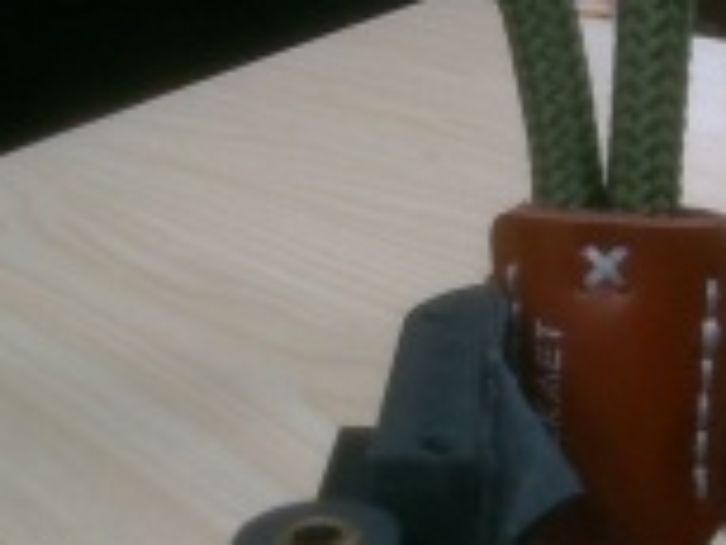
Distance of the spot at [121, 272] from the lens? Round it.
Around 41 cm

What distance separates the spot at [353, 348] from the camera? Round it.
Around 34 cm

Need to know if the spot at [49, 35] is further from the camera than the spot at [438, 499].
Yes

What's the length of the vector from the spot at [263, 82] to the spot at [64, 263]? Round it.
Around 19 cm

